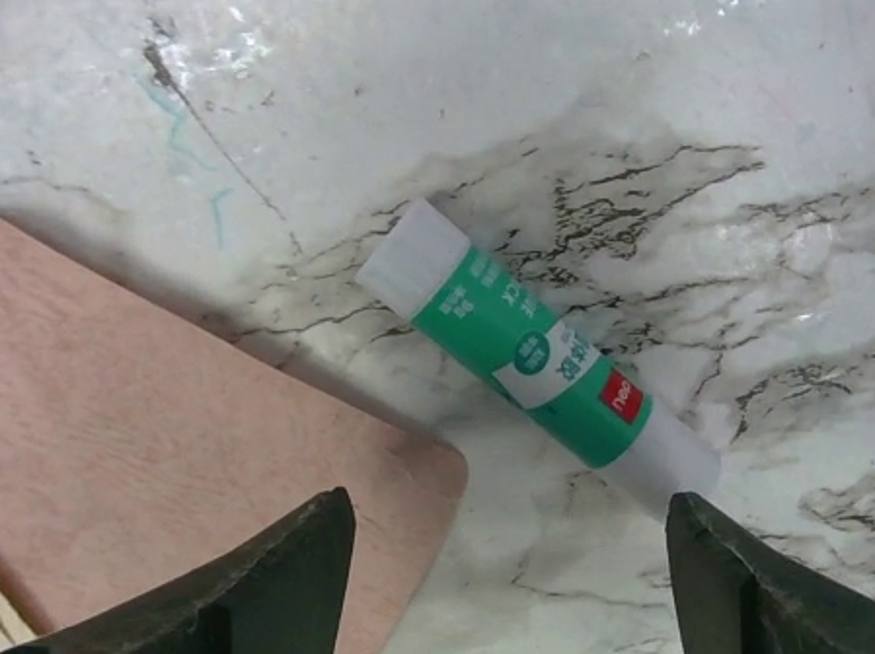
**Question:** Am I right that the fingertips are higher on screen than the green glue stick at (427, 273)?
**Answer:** no

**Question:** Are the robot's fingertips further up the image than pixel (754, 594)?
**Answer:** yes

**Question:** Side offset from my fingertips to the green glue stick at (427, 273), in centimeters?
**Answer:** left by 1.4 centimeters

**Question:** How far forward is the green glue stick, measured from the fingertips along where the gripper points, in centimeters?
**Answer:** 2.7 centimeters

